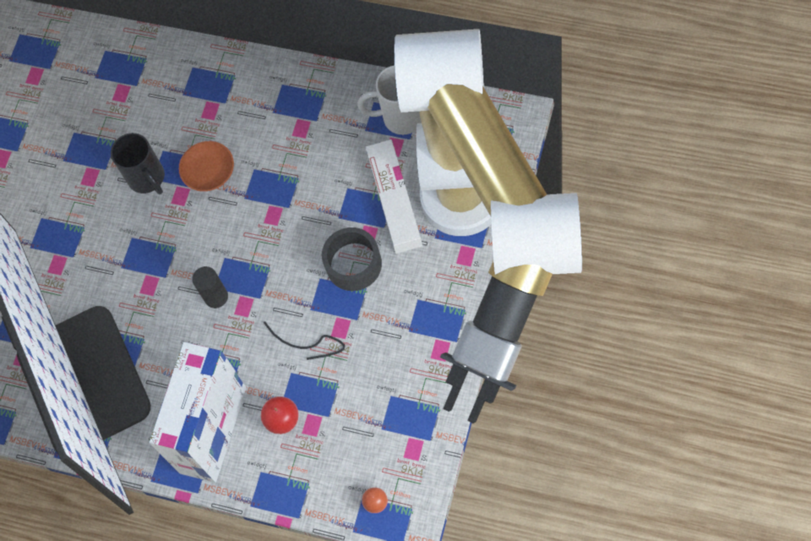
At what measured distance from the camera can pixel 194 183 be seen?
2.518m

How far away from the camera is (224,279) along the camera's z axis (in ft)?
8.054

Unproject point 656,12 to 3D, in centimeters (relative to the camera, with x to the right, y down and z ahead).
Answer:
(58.0, -59.5, 339.0)

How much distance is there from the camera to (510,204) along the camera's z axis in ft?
6.312

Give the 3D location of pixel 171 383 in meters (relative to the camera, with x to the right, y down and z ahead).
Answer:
(-0.350, 0.168, 2.194)

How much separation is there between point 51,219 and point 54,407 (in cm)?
58.5

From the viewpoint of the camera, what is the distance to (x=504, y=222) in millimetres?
1907

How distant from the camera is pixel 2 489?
312.0cm

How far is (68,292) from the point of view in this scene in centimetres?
247.5

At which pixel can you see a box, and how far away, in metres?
(394, 196), 2.441 metres

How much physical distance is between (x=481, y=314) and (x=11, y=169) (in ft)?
3.387

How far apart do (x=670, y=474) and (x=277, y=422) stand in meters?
1.026

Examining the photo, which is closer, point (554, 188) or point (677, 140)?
point (554, 188)

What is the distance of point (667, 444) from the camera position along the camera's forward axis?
3.013 m

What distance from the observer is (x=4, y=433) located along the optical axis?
239.3cm

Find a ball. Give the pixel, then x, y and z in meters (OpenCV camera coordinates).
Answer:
(374, 500), at (-0.047, 0.351, 2.250)

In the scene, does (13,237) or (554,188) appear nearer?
(13,237)

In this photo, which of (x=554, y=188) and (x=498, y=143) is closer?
(x=498, y=143)

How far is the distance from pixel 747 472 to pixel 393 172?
1.050 m
